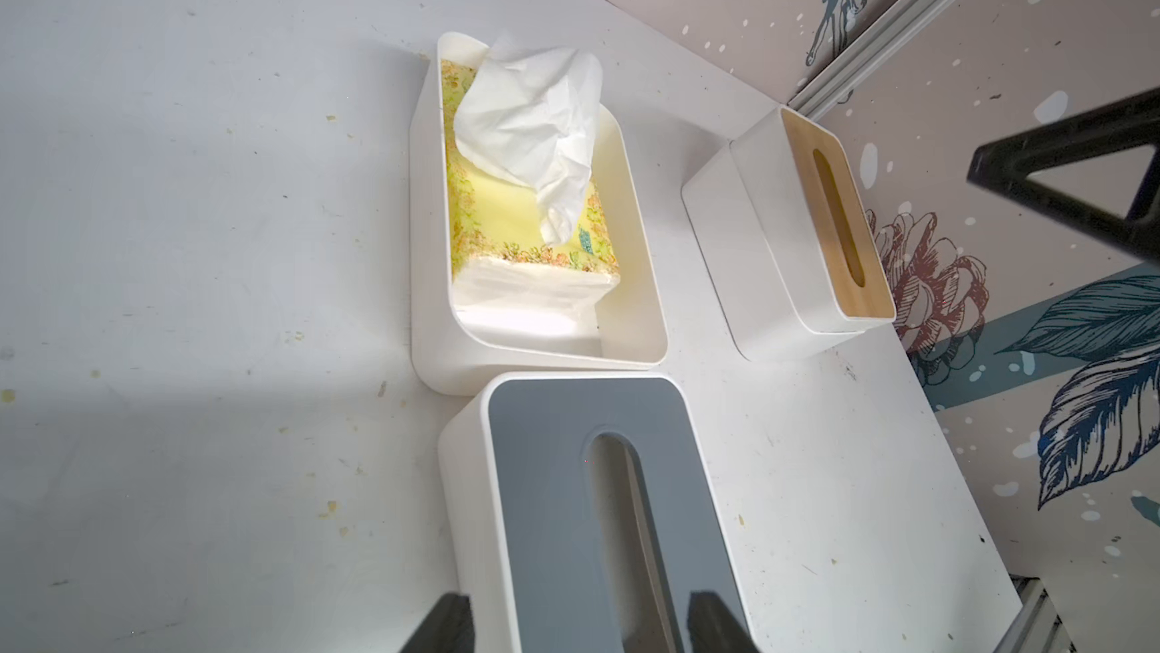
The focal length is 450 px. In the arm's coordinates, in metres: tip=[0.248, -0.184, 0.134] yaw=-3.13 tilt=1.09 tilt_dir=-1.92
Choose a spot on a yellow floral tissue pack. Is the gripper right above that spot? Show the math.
Yellow floral tissue pack: pixel (510, 271)
Spot straight below the gripper: (416, 620)
Gap right in the image ≈ 0.007 m
Gap up in the image ≈ 0.141 m
Image right, in the arm's axes = (cos(yaw), sin(yaw)) = (cos(-3.13), sin(-3.13)) = (-1.000, -0.012)
Image up, in the arm's axes = (-sin(yaw), cos(yaw)) = (0.012, -1.000)
Move = gap right * image right + gap up * image up = 0.007 * (-1.000, -0.012) + 0.141 * (0.012, -1.000) = (-0.005, -0.141) m
Goal = tip + move = (0.248, -0.184) + (-0.005, -0.141) = (0.243, -0.325) m
Distance to move = sqrt((-0.005)^2 + (-0.141)^2) = 0.141 m
Lined up (within 0.02 m)? 0.141 >= 0.02, so no
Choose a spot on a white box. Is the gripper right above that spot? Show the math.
White box: pixel (773, 199)
Spot straight below the gripper: (416, 620)
Gap right in the image ≈ 0.210 m
Gap up in the image ≈ 0.278 m
Image right, in the arm's axes = (cos(yaw), sin(yaw)) = (cos(-3.13), sin(-3.13)) = (-1.000, -0.012)
Image up, in the arm's axes = (-sin(yaw), cos(yaw)) = (0.012, -1.000)
Move = gap right * image right + gap up * image up = 0.210 * (-1.000, -0.012) + 0.278 * (0.012, -1.000) = (-0.207, -0.281) m
Goal = tip + move = (0.248, -0.184) + (-0.207, -0.281) = (0.041, -0.465) m
Distance to move = sqrt((-0.207)^2 + (-0.281)^2) = 0.349 m
Lined up (within 0.02 m)? 0.349 >= 0.02, so no
